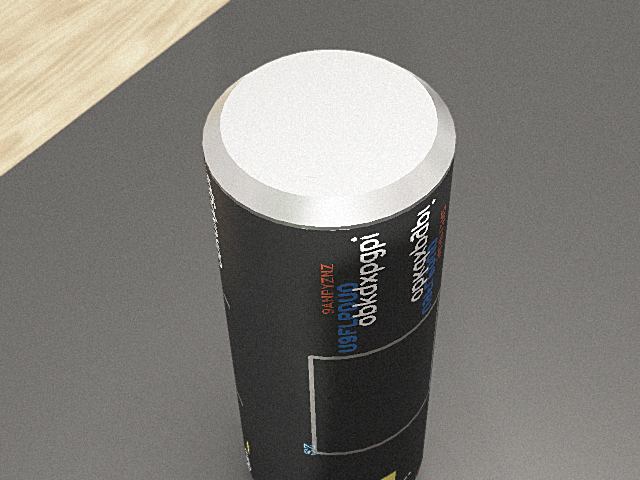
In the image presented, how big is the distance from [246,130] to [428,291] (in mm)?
56

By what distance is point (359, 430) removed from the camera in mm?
265

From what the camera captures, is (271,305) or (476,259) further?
(476,259)

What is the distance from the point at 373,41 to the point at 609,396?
18.9 centimetres

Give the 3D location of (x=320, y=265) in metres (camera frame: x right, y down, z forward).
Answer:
(0.000, 0.005, 0.216)

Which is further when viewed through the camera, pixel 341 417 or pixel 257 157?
pixel 341 417

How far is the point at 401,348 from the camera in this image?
0.807 feet

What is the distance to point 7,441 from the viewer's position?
32.6cm

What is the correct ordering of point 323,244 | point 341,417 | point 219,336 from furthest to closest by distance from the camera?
point 219,336, point 341,417, point 323,244

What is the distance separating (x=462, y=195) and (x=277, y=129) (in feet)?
0.596

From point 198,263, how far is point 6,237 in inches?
2.79

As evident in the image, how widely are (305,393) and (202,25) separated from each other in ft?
0.816

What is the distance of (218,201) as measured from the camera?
0.724ft

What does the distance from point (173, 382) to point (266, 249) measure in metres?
0.134

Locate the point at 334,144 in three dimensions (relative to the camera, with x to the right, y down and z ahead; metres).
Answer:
(0.003, -0.019, 0.216)

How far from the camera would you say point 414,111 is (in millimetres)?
222

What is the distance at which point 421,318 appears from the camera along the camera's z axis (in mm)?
245

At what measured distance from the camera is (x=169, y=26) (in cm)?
162.2

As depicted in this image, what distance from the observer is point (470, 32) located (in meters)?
0.453

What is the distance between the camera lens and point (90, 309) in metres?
0.359

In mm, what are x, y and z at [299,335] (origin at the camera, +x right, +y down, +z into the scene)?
(-4, 21, 235)

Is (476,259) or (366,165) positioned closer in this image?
(366,165)

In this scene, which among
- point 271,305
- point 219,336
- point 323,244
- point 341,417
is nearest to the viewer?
point 323,244
